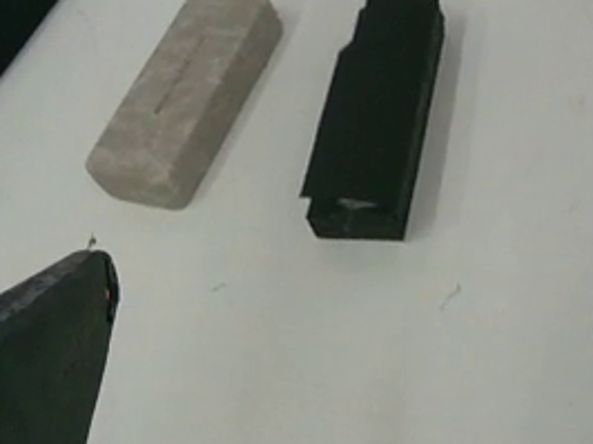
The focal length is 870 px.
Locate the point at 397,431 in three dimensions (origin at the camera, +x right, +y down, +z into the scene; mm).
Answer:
(49, 99, 416)

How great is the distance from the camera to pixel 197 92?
546mm

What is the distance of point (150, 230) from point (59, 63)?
0.198 meters

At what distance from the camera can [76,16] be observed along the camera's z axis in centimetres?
69.0

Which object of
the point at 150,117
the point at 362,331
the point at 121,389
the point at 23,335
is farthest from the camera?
the point at 150,117

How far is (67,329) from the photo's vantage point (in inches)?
5.18

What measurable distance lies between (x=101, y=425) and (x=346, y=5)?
12.28 inches

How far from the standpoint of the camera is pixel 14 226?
58.5cm

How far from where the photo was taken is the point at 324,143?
1.553ft

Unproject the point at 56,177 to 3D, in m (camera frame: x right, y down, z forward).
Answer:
(-0.159, -0.031, 0.597)

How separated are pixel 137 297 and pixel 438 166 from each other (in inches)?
7.45

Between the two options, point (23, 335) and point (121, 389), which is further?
point (121, 389)

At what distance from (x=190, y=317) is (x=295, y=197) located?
91mm

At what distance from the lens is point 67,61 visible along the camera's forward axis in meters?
0.662

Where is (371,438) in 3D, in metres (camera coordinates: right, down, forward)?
(0.036, 0.102, 0.419)

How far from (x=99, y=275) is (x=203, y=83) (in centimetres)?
41.4

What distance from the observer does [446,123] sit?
505mm

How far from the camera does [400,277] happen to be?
46.0 cm

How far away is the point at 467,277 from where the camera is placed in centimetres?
44.6

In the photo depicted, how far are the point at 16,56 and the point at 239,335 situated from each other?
340 millimetres

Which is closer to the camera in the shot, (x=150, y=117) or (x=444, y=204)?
(x=444, y=204)

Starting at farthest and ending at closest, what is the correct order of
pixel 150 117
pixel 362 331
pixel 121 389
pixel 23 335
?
pixel 150 117 > pixel 121 389 > pixel 362 331 > pixel 23 335
